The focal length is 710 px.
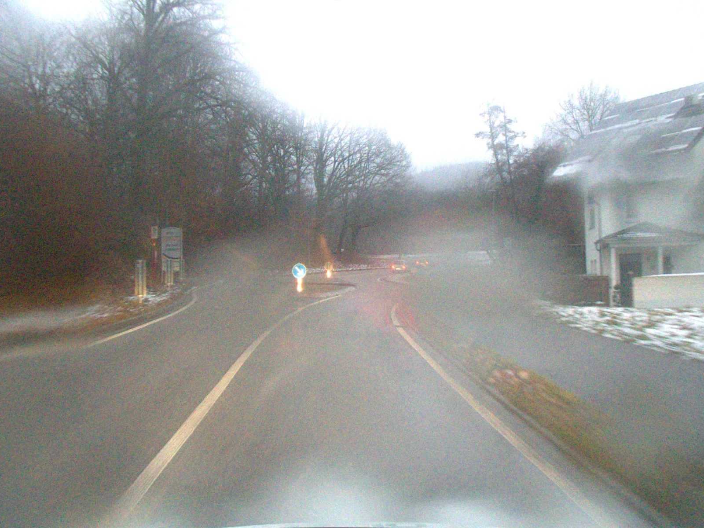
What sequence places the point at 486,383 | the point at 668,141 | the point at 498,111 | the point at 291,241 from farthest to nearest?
the point at 498,111 > the point at 668,141 > the point at 291,241 > the point at 486,383

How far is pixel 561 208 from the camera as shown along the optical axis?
60.9 m

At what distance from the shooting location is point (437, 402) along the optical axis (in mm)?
7818

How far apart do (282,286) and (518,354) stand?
19567 millimetres

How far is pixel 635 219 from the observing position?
36.8 m

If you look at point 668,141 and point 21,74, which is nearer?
point 21,74

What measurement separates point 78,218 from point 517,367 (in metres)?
14.7

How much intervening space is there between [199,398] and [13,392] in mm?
2184

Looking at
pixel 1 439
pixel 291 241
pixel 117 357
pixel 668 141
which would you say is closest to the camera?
pixel 1 439

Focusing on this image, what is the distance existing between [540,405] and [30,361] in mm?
7320

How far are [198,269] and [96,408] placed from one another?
47.1 metres

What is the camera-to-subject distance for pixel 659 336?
1268cm

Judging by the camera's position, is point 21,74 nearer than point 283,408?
No

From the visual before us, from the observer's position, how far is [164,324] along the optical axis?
16676mm

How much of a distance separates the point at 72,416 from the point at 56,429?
48 centimetres

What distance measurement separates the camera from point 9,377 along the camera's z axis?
29.9ft

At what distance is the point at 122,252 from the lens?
35.0 m

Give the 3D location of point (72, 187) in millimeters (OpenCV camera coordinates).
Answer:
(-7087, -1852, 17855)

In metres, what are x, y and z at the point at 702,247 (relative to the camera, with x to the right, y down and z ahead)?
(16.68, -0.76, 34.28)

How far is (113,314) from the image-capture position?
16.8 meters

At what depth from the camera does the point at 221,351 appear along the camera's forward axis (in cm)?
1172

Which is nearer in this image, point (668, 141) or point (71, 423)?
point (71, 423)

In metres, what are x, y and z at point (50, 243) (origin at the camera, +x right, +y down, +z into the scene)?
(-7.25, -0.48, 16.89)
